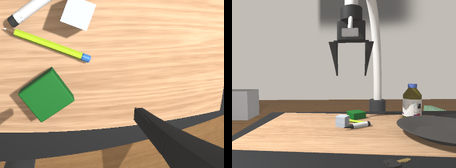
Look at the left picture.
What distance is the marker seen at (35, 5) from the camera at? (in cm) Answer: 22.5 cm
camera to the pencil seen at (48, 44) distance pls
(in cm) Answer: 24.8 cm
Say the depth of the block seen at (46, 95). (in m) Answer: 0.250 m
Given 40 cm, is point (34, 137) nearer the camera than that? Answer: yep
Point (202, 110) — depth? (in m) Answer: 0.348 m
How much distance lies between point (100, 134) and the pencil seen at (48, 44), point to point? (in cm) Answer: 15.0 cm
